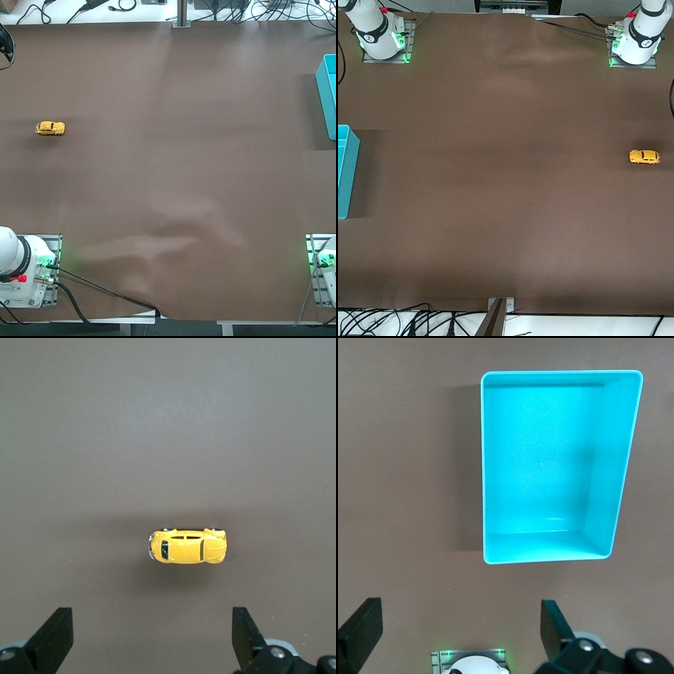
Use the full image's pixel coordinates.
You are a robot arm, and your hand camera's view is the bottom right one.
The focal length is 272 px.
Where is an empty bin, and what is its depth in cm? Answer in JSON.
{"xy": [543, 464], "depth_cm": 54.1}
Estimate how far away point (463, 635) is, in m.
0.686
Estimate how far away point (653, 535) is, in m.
0.612
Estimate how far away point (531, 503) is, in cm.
57.0
